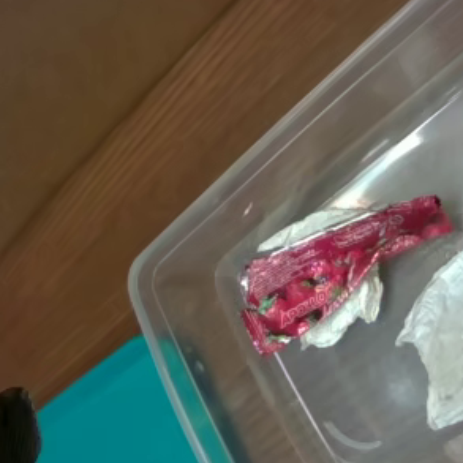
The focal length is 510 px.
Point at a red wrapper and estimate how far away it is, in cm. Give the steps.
Pixel: (301, 280)
Opposite edges: (244, 320), (424, 196)
Size in the image = √((424 − 244)² + (320 − 196)²) = 219 px
Physical size ≈ 13.1 cm
Depth = focal length × physical size / size in the image = 510 × 13.1 / 219 = 30.5 cm
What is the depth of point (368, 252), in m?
0.301
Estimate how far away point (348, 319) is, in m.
0.329
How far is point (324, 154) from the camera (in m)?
0.343
